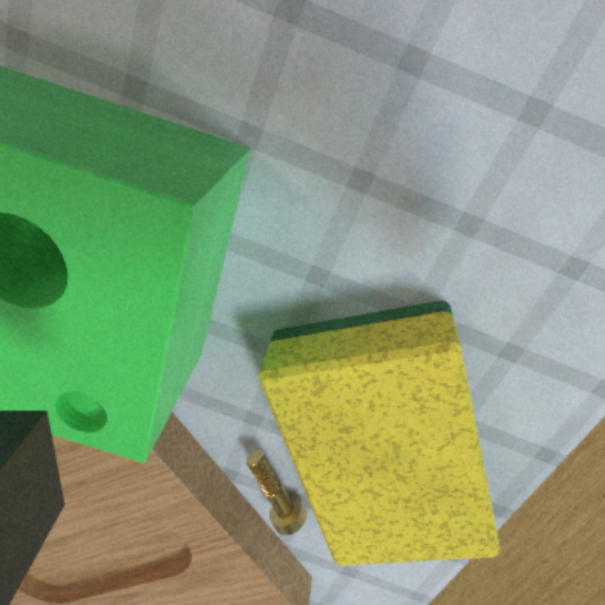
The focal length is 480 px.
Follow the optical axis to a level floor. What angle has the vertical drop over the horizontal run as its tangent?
58 deg.
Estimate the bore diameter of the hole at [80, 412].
1.5 cm.
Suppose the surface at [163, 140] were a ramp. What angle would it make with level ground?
90 deg.
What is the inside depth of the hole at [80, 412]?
0.5 cm.
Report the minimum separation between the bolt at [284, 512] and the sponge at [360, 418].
1.2 cm.
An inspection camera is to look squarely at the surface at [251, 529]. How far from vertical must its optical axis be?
90 deg.
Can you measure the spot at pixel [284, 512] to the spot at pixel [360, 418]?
7.7 cm.
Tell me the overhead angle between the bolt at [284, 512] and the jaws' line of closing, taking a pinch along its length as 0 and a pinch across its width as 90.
67 deg.
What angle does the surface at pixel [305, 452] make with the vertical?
90 deg.
